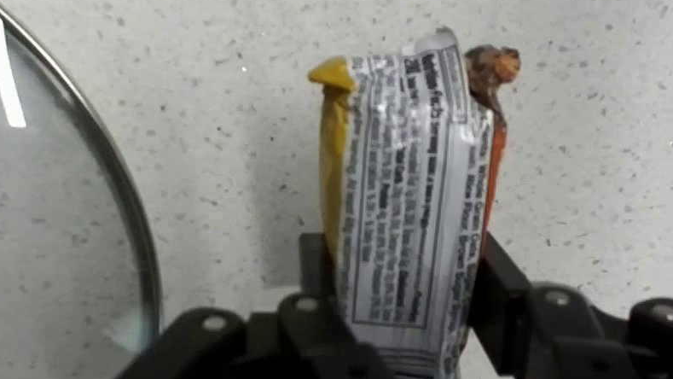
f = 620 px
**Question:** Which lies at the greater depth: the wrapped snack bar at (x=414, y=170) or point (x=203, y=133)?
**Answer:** Point (x=203, y=133).

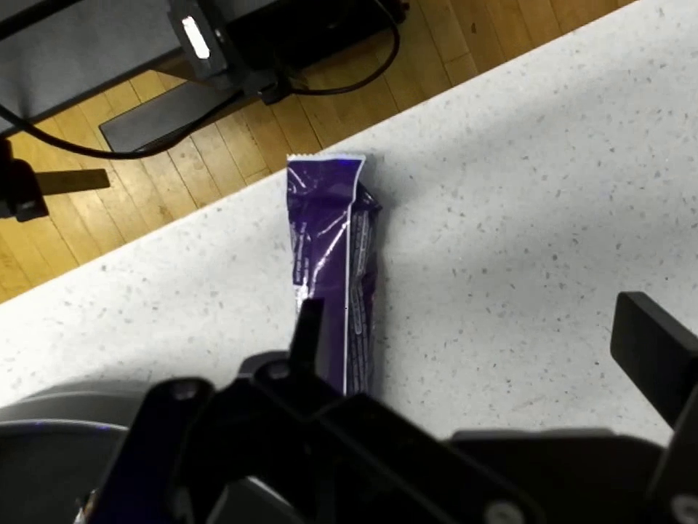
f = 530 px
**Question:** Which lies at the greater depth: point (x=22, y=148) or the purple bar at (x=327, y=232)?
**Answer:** Point (x=22, y=148).

